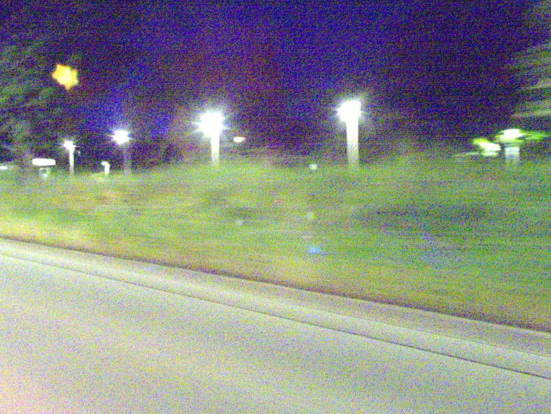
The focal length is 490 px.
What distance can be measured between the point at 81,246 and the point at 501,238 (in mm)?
7288

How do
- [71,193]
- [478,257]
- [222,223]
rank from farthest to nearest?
[71,193] > [222,223] > [478,257]

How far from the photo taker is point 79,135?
1663cm

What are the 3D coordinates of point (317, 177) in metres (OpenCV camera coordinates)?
(0.73, -0.52, 8.60)

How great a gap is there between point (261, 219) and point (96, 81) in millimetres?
9237

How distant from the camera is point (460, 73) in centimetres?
2582

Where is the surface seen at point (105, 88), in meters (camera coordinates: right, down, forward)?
(-5.51, -3.74, 15.30)

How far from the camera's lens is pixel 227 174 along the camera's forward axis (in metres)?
10.5

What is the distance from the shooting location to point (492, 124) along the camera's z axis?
84.1ft

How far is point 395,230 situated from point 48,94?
11.5 m

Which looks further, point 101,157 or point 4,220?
point 101,157

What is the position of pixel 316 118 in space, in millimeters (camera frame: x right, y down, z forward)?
(2955, -6147, 34709)

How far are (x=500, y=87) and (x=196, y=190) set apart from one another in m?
26.5

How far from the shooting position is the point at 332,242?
725 centimetres

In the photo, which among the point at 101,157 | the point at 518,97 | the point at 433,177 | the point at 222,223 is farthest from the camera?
the point at 101,157

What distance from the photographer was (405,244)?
6.76m

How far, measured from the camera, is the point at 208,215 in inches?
383

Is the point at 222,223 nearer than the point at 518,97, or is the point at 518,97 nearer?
the point at 222,223

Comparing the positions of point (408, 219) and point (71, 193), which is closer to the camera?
point (408, 219)

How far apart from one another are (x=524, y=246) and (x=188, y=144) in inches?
1431

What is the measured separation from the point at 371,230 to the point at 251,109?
103 feet

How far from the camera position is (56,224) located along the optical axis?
33.6ft

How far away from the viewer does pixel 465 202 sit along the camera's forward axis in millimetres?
6527
